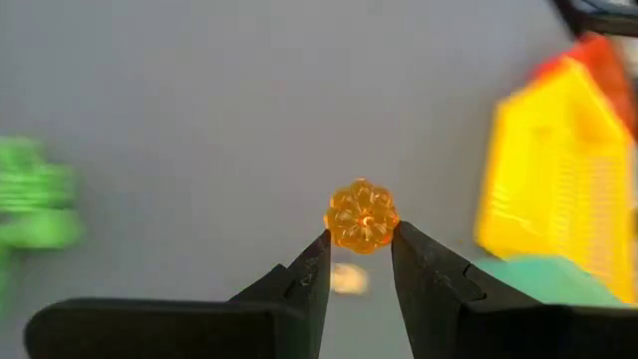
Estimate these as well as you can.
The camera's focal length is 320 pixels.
If I'm looking through this camera, how far away is the tiny orange pumpkin trinket? Round it.

10 cm

To pick up the tiny orange pumpkin trinket, how wide is it across? Round it.

2 cm

